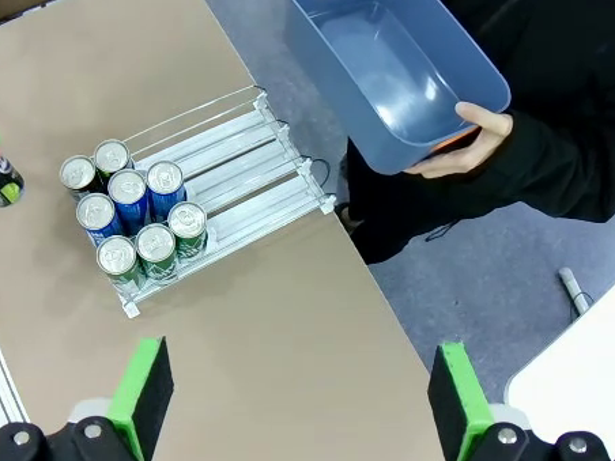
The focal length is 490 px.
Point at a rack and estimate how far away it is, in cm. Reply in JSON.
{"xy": [248, 176], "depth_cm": 82.3}
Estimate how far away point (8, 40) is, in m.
0.844
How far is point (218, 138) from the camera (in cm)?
83.9
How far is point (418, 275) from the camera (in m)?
1.820
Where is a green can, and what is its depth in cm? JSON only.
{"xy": [154, 241], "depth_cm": 61.6}
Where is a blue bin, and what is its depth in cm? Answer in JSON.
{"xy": [378, 44], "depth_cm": 68.2}
